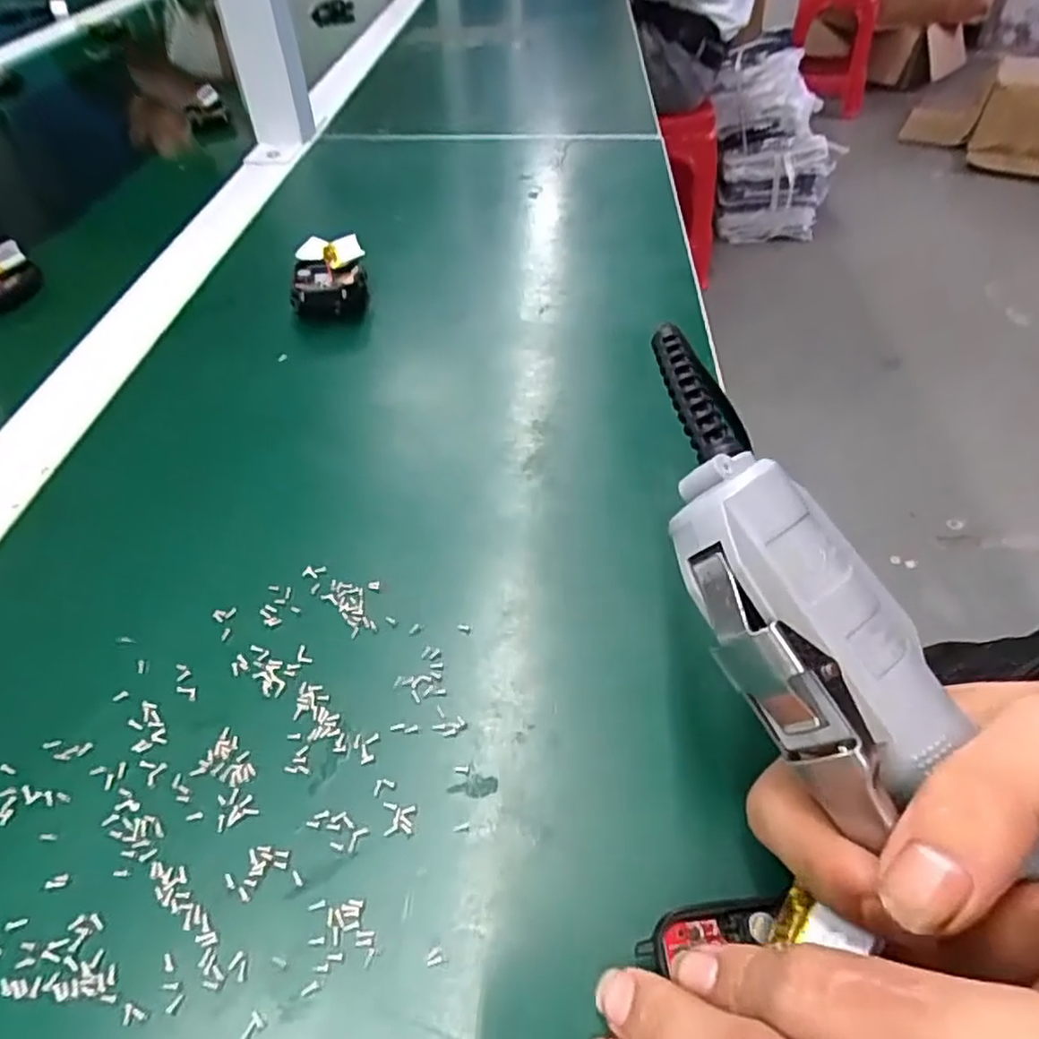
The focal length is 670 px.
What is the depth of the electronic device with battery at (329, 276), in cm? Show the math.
Edge pixels: (349, 233), (349, 319)
True span ≈ 4.9 cm
Span in the image = 319 - 233 = 86 px
Distance from the camera = focal length · true span / span in the image = 670 · 4.9 / 86 = 38.2 cm
